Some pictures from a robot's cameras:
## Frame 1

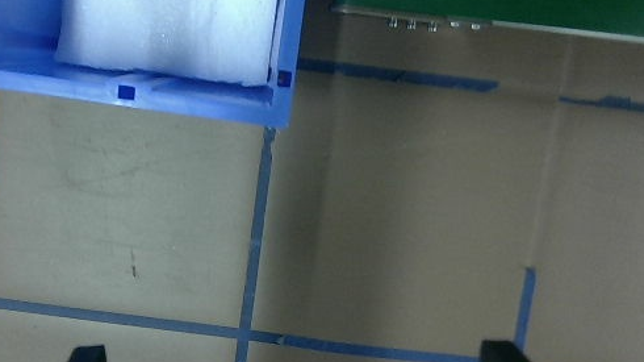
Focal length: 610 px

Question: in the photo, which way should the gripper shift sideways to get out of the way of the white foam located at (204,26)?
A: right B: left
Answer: A

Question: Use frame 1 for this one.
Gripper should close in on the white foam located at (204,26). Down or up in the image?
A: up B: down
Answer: A

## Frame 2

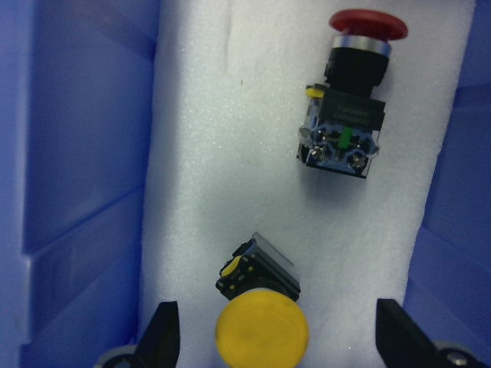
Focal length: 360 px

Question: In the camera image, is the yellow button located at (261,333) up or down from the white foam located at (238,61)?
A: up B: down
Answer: B

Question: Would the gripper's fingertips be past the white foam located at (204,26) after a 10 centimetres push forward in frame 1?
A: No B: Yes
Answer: A

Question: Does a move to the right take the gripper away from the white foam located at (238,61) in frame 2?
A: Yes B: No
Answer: A

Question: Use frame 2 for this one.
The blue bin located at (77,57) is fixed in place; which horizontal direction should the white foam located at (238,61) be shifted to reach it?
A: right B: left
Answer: B

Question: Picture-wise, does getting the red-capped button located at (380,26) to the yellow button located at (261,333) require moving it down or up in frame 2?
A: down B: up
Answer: A

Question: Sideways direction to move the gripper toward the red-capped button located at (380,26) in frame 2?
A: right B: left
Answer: A

